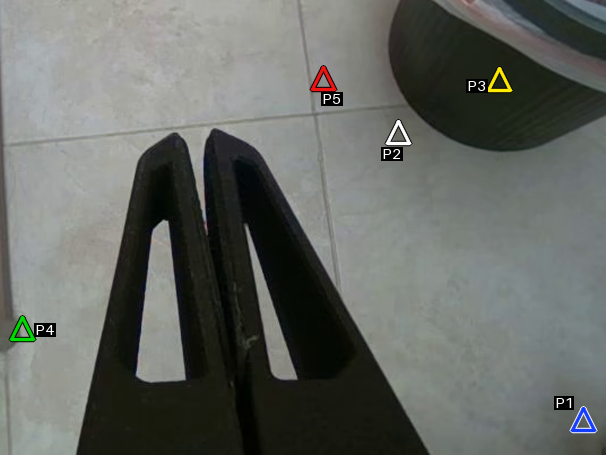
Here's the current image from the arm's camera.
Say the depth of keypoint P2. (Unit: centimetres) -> 72.7 centimetres
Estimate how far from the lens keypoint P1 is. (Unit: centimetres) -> 70.3 centimetres
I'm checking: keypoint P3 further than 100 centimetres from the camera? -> no
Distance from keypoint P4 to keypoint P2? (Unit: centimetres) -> 39.9 centimetres
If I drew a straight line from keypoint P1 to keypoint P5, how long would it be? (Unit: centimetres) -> 37.4 centimetres
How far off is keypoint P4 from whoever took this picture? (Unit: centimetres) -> 65.6 centimetres
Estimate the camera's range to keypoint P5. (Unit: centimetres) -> 72.9 centimetres
